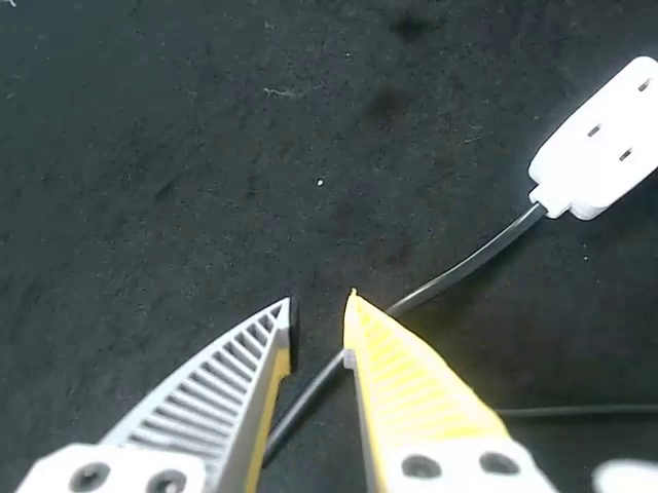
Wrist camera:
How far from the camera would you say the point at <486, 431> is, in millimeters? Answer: Approximately 84 millimeters.
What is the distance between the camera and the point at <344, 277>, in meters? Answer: It's 0.173 meters away.
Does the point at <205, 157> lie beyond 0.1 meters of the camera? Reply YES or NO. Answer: YES.
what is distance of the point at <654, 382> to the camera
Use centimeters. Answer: About 14.6 centimeters.
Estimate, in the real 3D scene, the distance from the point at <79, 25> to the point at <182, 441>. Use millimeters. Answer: 226 millimeters or so.
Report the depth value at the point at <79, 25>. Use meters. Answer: Roughly 0.231 meters from the viewpoint.
